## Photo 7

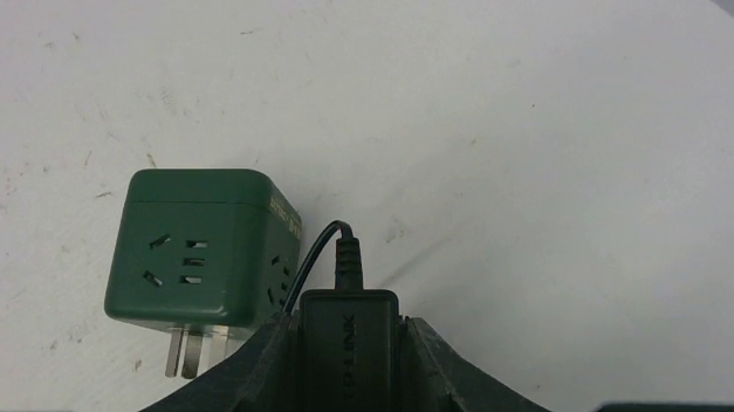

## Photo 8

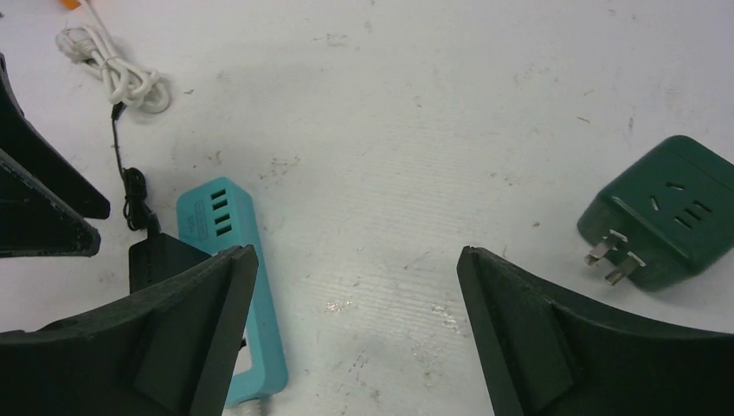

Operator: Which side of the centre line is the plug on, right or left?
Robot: right
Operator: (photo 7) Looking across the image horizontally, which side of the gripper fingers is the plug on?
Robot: left
